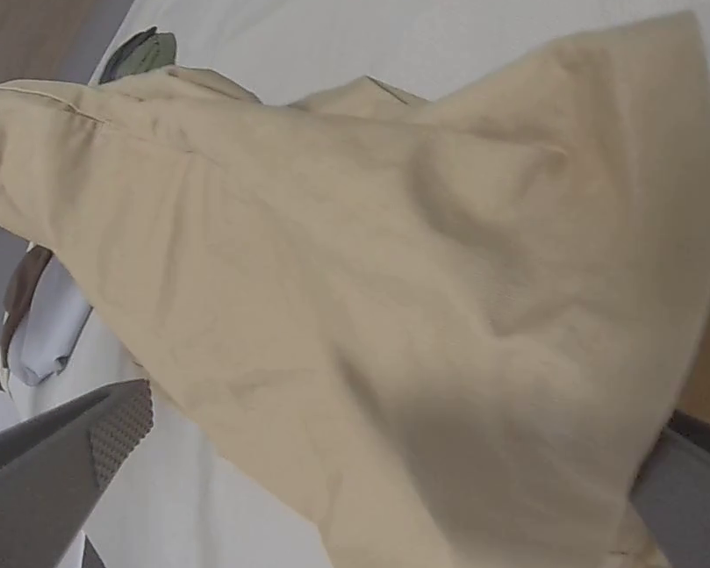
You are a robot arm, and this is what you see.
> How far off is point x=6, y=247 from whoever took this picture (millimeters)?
837 mm.
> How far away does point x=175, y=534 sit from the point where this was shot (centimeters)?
26.9 cm.
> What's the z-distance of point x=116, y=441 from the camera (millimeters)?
89 mm.
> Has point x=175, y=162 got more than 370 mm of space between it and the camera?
No.
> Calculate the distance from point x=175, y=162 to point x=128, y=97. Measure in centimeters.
5.2 cm.
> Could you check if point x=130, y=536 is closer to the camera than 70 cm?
Yes.
